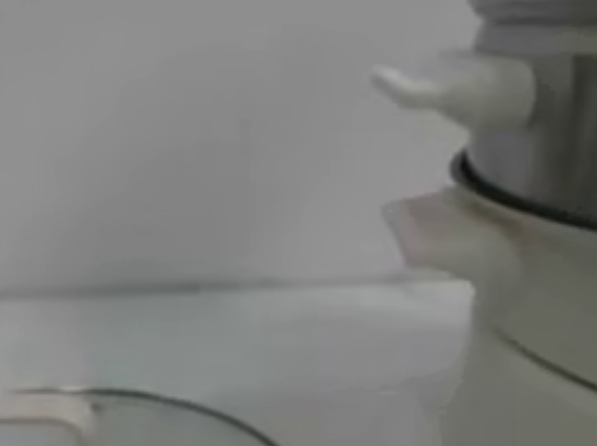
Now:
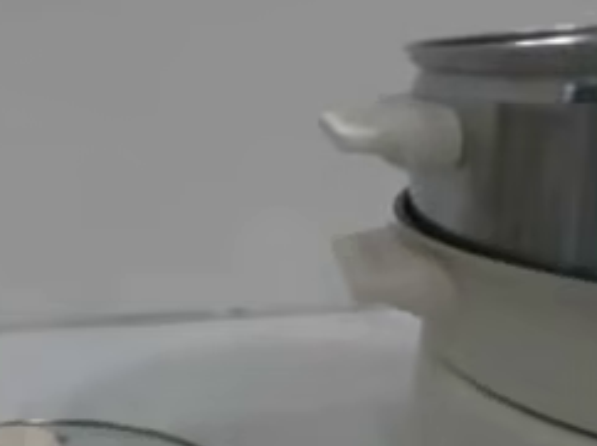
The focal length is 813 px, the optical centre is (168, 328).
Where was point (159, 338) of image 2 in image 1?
[189, 306]
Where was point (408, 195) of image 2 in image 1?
[465, 157]
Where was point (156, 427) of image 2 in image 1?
[188, 397]
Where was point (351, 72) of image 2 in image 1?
[395, 31]
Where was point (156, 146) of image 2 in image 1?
[190, 107]
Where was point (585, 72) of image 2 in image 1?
out of view
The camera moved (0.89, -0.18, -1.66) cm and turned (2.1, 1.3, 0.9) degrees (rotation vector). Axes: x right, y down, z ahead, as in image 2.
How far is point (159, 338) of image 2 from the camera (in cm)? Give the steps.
Same point in image 1: (189, 306)
Lens distortion: small
Without the rotation = (189, 306) rotated by (-2.1, -1.3, -0.9) degrees = (170, 336)
Shift in x = 170 - 159 = 11 px
Pixels from centre = 170 - 168 = 2 px
Depth = (focal length * move right - pixels from centre * move ahead) / shift = (813 * 0.89 - 2 * (-1.66)) / 11 = (723.57 - (-3.32)) / 11 = 726.89 / 11 = 66.1 cm
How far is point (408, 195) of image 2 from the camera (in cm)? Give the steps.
Same point in image 1: (465, 157)
Lens distortion: small
Without the rotation = (465, 157) rotated by (-2.1, -1.3, -0.9) degrees = (440, 185)
Shift in x = 440 - 408 = 32 px
Pixels from centre = 440 - 168 = 272 px
Depth = (focal length * move right - pixels from centre * move ahead) / shift = (813 * 0.89 - 272 * (-1.66)) / 32 = (723.57 - (-451.52)) / 32 = 1175.09 / 32 = 36.7 cm
